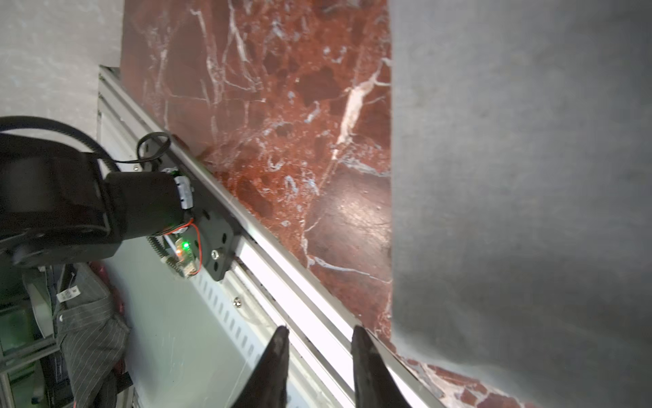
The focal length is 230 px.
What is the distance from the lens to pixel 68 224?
15.7 centimetres

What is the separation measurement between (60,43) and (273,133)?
431 millimetres

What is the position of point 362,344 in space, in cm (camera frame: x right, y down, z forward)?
(1.6, 4.5, 8.0)

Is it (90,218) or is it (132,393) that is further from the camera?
(132,393)

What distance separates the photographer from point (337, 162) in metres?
0.158

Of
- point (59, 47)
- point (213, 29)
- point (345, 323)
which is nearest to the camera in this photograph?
point (345, 323)

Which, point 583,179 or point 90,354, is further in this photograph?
point 90,354

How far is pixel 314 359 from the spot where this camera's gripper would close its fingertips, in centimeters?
11.6

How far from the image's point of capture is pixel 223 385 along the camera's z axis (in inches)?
10.56

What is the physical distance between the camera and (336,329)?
0.569 feet

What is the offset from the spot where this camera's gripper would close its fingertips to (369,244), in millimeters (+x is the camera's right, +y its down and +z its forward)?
(35, -26, 57)

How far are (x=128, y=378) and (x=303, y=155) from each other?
611 mm

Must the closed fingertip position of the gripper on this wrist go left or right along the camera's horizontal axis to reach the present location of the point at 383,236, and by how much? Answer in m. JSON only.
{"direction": "right", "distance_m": 0.043}

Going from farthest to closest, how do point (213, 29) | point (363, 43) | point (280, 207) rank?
point (213, 29)
point (280, 207)
point (363, 43)

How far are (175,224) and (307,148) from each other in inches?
6.62

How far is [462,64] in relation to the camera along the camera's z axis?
0.107 m

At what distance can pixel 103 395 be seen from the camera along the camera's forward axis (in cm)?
42.3

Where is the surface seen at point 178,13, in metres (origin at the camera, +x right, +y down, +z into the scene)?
(-0.149, -0.193, 0.246)

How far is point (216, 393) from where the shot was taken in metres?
0.280

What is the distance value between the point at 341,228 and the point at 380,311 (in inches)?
2.24

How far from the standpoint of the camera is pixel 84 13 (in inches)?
13.89

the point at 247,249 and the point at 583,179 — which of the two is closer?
the point at 583,179

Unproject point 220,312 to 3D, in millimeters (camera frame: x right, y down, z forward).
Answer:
(-107, 111, 255)

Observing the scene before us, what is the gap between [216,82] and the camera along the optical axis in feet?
0.729

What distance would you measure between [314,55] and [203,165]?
162mm

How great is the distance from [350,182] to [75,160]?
8.28 inches

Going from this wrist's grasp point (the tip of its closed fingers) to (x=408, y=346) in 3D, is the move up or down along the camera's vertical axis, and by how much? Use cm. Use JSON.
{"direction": "down", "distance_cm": 2.9}
